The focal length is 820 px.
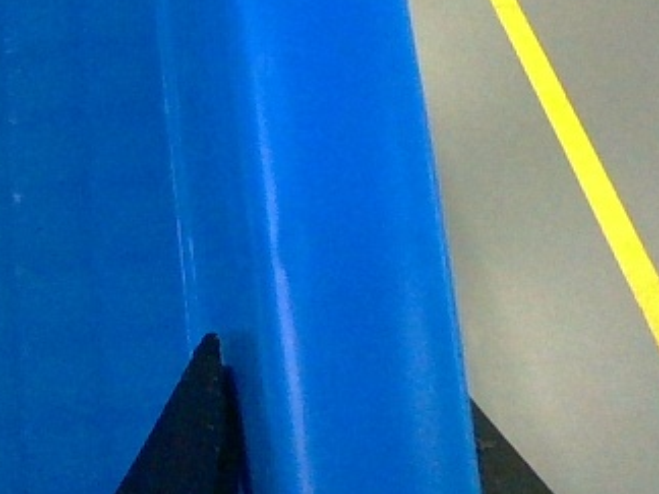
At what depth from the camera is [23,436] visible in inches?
7.99

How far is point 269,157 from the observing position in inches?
2.69

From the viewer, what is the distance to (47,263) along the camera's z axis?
0.21m

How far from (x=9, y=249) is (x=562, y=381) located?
3.581 ft

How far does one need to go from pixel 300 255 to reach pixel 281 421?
0.01 m

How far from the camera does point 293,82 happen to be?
0.226 feet

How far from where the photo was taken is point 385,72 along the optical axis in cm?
7.0

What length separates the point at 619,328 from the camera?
1.25m

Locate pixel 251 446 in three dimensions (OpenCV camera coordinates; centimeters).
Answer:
(-0.7, 1.8, 7.5)

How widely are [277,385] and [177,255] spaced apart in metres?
0.15

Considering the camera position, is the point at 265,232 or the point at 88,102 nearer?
the point at 265,232

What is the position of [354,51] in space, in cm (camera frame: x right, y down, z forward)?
(0.2, -1.7, 7.0)

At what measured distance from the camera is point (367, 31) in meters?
0.07

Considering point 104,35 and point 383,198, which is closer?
point 383,198

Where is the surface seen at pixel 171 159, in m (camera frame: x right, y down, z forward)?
(-0.043, -0.024, 0.217)

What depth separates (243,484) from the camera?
78 mm

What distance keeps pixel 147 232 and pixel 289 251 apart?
0.506ft

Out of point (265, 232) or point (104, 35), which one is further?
point (104, 35)

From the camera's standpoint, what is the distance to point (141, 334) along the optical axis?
21.1 centimetres

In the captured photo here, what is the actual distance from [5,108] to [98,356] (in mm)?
74
